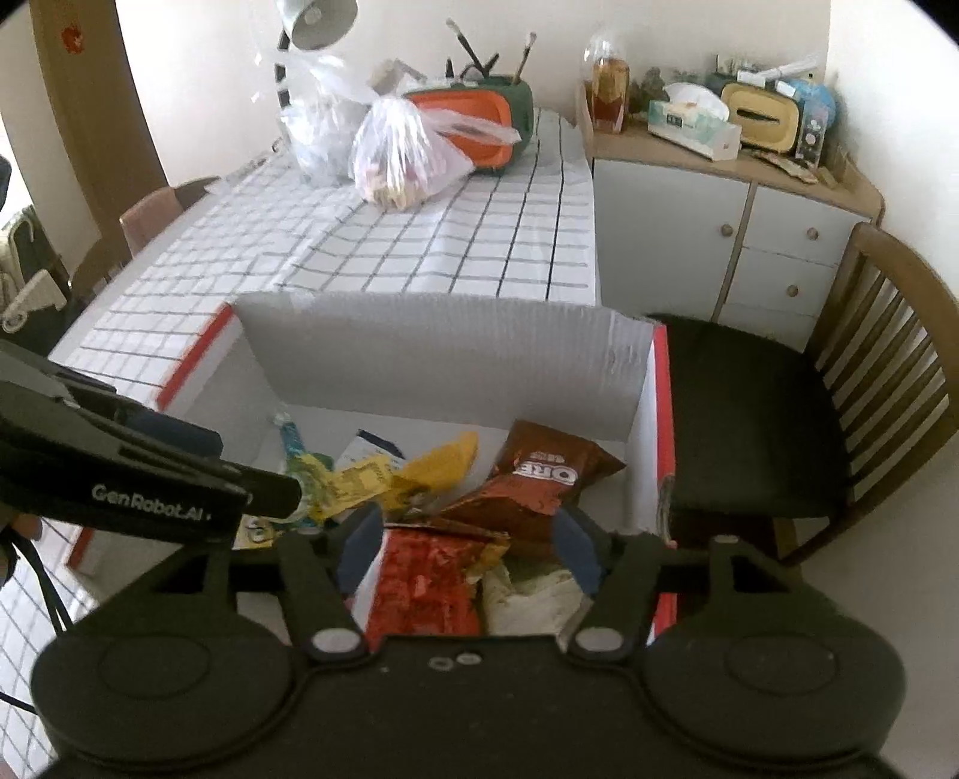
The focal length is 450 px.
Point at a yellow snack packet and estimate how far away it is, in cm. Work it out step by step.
Pixel: (444, 466)
Opposite edges: (422, 456), (441, 492)
Size in pixels = √((441 − 422)² + (492 − 456)²) = 41 px
Physical size ≈ 2.3 cm
Distance = focal length × physical size / size in pixels = 450 × 2.3 / 41 = 25.2 cm
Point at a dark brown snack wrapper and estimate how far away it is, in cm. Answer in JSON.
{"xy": [544, 466], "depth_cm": 22.4}
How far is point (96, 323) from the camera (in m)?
0.489
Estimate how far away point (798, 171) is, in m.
0.582
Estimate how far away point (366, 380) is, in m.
0.298
